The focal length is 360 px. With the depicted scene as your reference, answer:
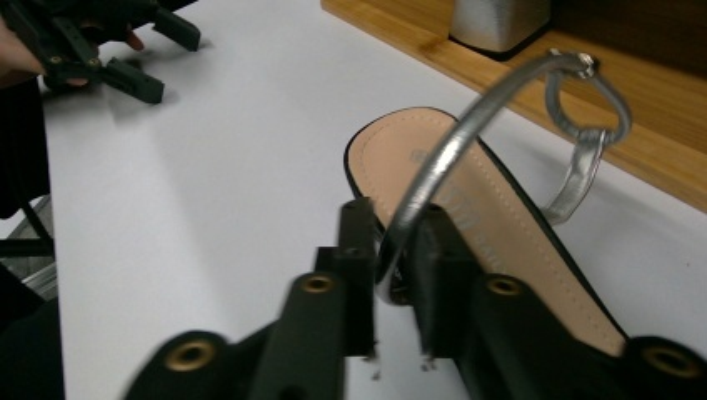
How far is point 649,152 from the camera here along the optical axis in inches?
6.36

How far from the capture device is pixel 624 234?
150mm

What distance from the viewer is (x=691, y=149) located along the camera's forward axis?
0.515 ft

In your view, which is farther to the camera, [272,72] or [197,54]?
[197,54]

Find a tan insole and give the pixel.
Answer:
[476, 217]

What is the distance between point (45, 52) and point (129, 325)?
0.22 meters

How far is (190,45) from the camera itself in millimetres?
347

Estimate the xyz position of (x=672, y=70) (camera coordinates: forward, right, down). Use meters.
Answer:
(0.193, 0.172, -0.069)

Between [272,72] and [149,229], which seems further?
[272,72]

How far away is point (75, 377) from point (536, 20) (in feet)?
1.04

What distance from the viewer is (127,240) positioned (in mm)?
214

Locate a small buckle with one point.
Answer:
[594,100]

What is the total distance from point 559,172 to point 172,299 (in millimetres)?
201

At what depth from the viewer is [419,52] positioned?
0.25 meters

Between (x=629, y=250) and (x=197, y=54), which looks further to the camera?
(x=197, y=54)

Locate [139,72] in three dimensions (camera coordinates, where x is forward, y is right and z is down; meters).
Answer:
(0.285, -0.169, -0.101)

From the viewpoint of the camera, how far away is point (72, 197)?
0.828 ft

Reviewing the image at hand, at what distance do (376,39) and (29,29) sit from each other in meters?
0.25

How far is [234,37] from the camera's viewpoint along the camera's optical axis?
0.35 meters
